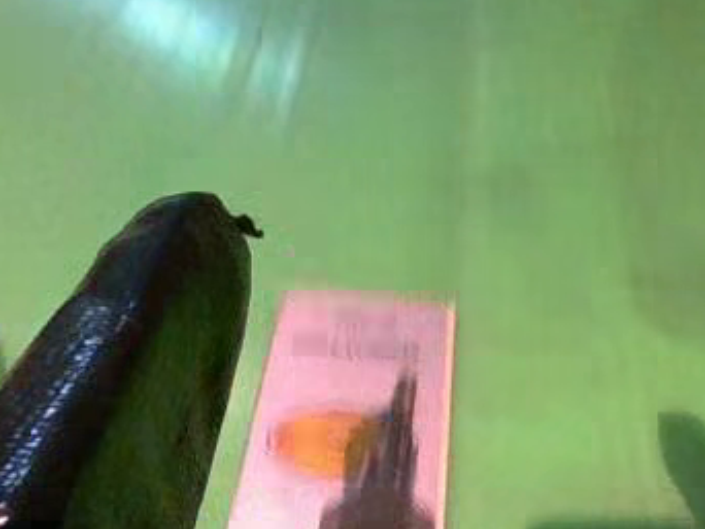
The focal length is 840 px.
**How far does the camera sit from the pink card near (339, 439), in inches? Roughly is fine. Answer in a sentence.**
Relative to the camera, the pink card near (339, 439) sits at a depth of 8 in.

**Out of the spot at pixel (73, 229) and the spot at pixel (328, 353), which is closer in? Answer in a sentence.**
The spot at pixel (73, 229) and the spot at pixel (328, 353) differ in depth, and the closer of them is the spot at pixel (328, 353).

**the depth at the spot at pixel (223, 11), in inches? Roughly is fine. Answer in a sentence.**
The spot at pixel (223, 11) is at a depth of 13 in.

